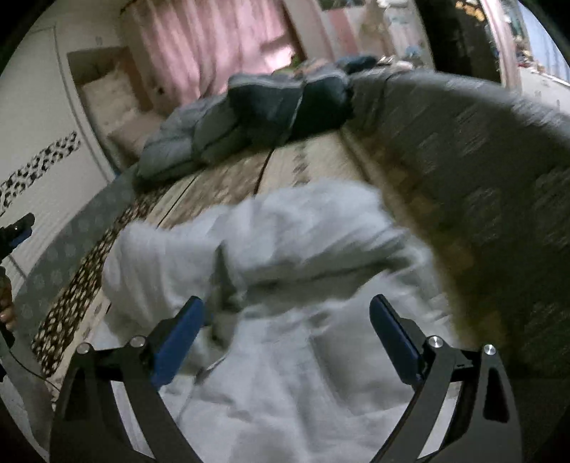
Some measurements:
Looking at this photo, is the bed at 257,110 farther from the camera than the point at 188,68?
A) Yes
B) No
B
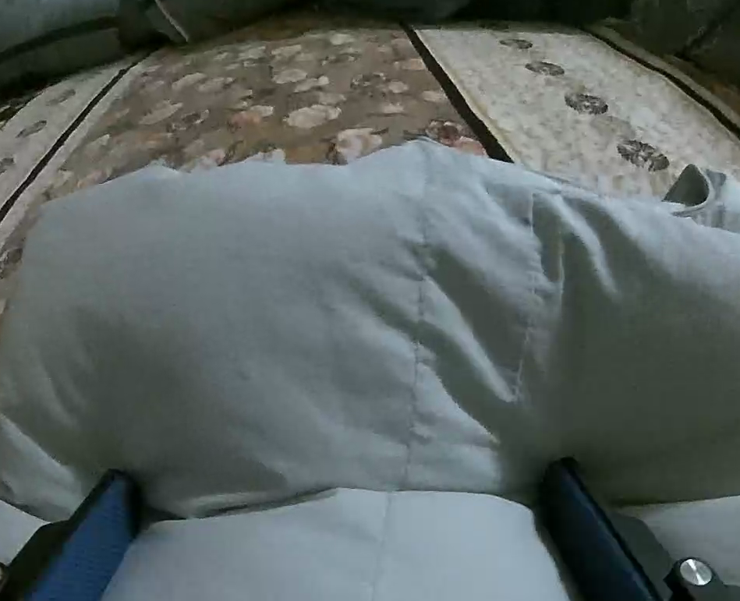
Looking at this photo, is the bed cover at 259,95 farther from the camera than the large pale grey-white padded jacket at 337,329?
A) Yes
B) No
A
